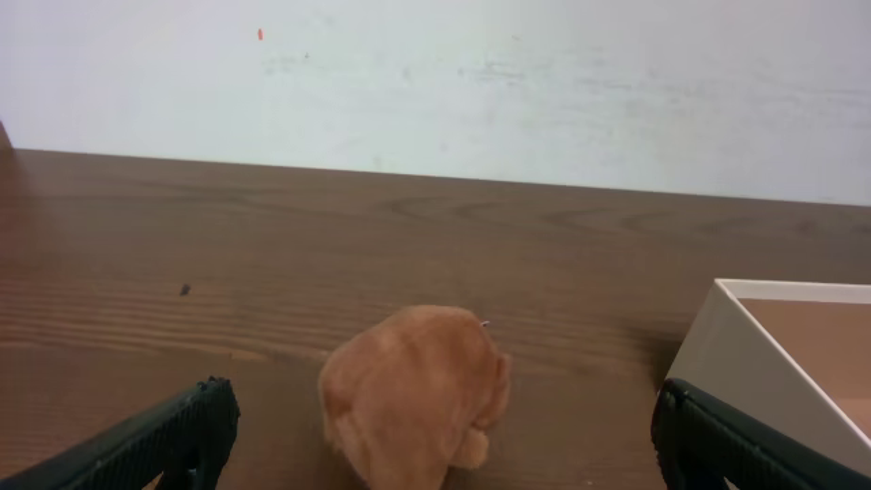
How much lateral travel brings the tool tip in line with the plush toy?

Left: 11mm.

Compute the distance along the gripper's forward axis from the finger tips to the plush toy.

92mm.

